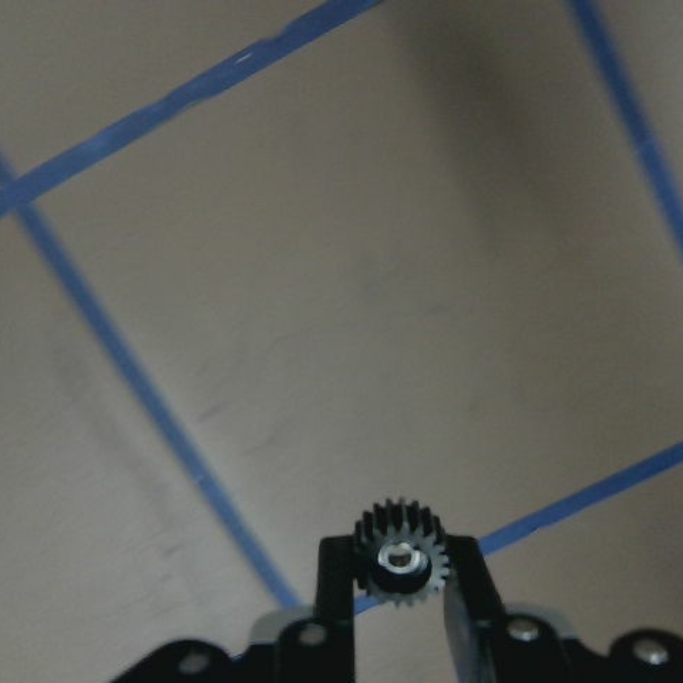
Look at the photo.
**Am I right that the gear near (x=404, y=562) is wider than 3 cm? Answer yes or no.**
No

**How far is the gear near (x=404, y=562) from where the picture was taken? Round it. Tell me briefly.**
Roughly 14 cm.

